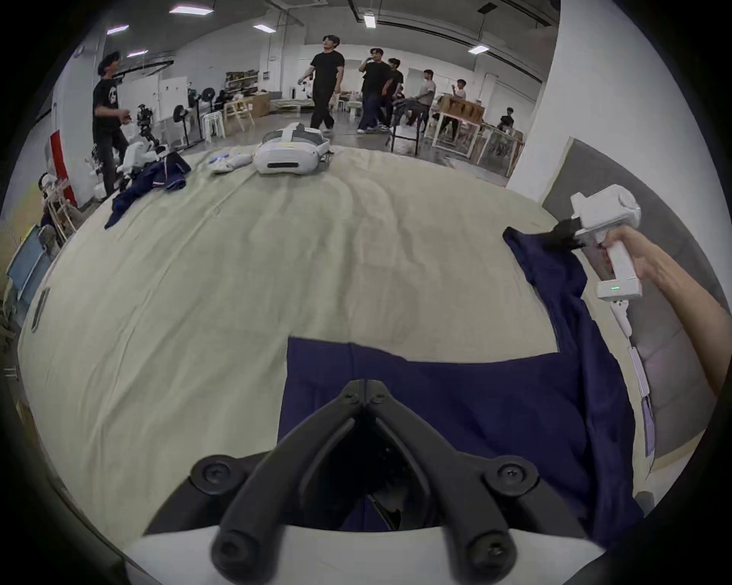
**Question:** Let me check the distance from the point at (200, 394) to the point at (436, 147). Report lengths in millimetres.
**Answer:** 4318

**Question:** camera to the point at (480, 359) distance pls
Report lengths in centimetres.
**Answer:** 21.9

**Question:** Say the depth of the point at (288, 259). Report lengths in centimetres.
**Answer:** 26.9

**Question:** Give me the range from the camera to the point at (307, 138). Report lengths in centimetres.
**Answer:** 43.4

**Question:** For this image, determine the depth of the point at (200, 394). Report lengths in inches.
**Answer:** 5.9

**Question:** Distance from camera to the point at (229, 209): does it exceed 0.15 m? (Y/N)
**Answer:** Y

